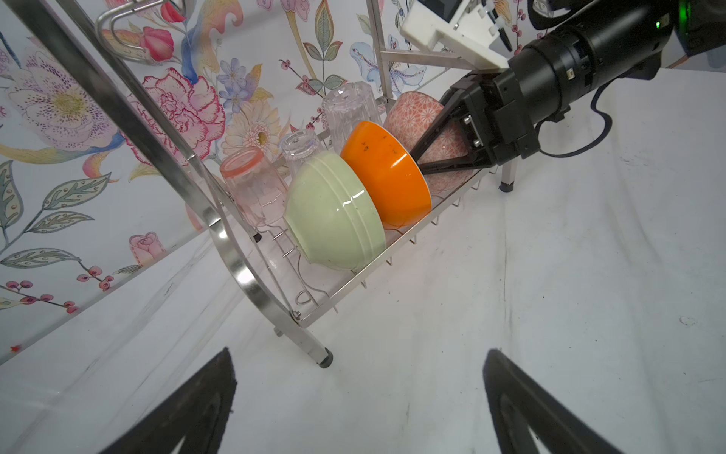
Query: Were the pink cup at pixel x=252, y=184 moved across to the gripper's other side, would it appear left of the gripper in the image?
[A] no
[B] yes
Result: A
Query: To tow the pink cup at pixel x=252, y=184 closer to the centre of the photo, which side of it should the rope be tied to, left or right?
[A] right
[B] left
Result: A
